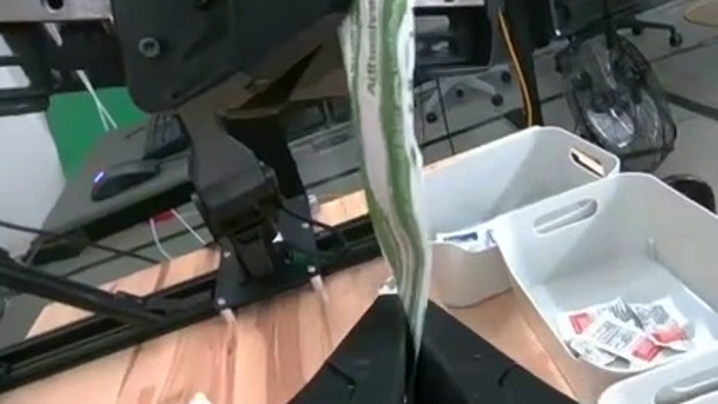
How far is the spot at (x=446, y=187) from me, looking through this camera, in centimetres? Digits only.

58.7

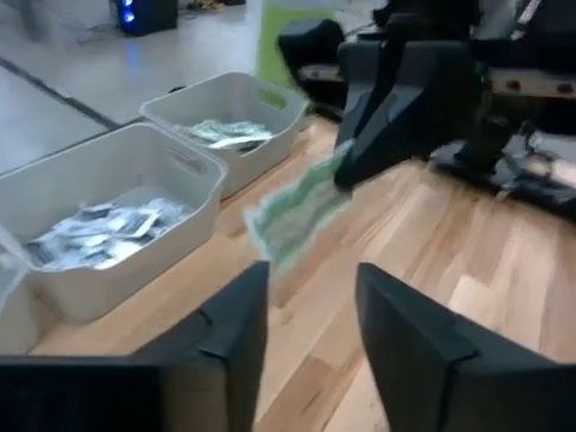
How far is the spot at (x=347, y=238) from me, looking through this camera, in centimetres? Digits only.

46.5

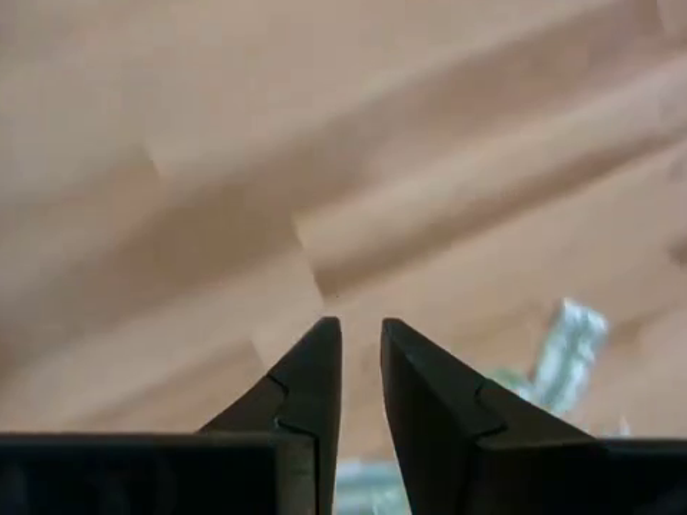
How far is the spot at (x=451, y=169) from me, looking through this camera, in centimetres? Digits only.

24.2

